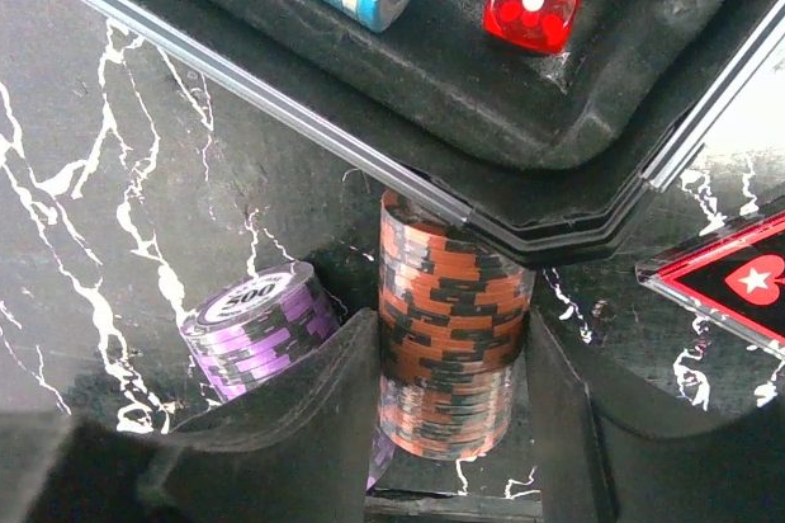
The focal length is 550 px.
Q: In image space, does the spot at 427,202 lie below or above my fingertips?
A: Above
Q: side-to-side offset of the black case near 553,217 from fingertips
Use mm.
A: Right by 19 mm
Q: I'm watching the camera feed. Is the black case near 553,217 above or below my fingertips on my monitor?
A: Above
